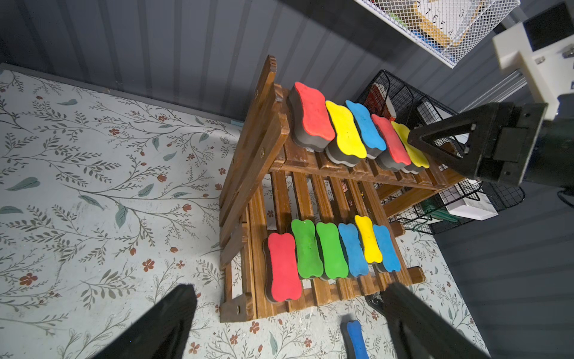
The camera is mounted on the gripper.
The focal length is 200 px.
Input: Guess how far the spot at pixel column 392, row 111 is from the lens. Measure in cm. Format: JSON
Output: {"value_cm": 47.3}
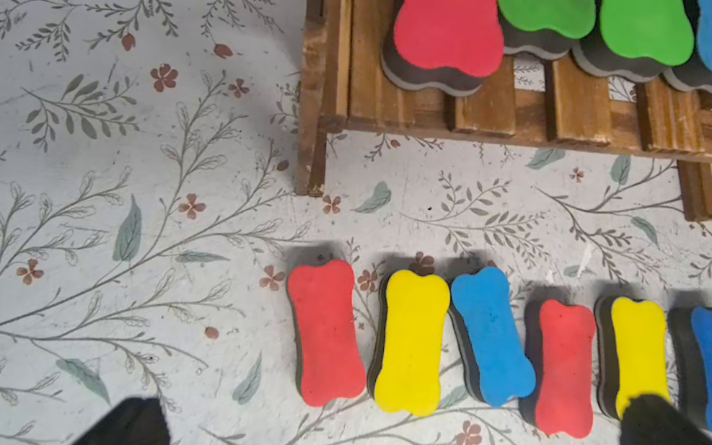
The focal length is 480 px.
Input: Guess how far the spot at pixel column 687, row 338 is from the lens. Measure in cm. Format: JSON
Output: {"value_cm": 32.0}
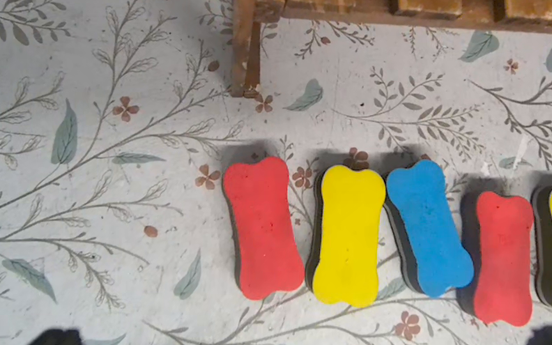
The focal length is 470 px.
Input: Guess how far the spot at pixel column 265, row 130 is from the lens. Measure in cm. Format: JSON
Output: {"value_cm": 29.3}
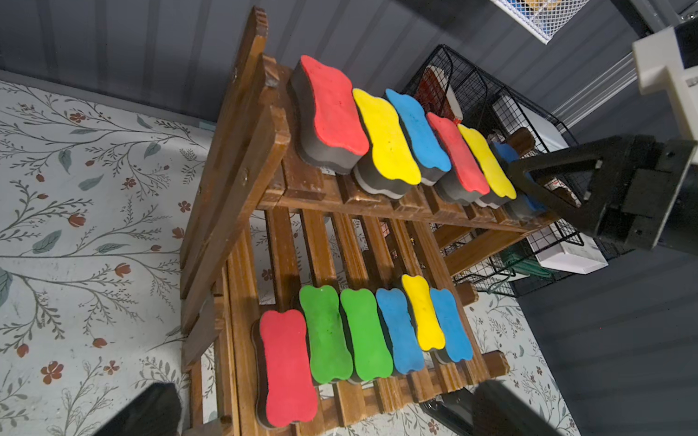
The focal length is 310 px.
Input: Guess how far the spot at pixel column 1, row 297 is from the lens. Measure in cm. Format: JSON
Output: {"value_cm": 25.9}
